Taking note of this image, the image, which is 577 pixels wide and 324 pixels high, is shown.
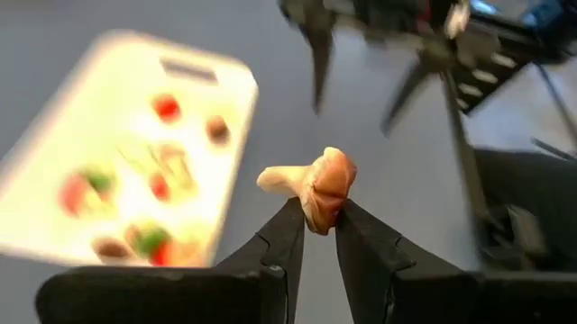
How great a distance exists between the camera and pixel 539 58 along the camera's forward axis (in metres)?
0.577

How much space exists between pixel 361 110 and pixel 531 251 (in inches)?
9.46

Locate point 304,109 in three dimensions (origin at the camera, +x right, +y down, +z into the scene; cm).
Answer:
(1.7, -7.2, 37.6)

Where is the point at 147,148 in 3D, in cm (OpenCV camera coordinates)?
(-14.7, -1.8, 29.7)

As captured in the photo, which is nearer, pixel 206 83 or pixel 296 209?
pixel 296 209

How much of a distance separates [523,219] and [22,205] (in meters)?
0.431

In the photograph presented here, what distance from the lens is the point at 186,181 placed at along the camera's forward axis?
28.9 centimetres

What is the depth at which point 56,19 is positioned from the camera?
1.183 feet

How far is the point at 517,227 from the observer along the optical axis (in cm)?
28.7

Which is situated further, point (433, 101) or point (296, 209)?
point (433, 101)

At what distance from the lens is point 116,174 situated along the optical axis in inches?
10.90

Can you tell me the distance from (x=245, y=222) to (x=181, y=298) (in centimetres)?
25.7

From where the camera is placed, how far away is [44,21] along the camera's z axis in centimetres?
35.5

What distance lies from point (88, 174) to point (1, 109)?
134mm

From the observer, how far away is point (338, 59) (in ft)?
1.446

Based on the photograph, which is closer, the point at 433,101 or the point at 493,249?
the point at 493,249

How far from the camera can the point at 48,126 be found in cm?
21.2
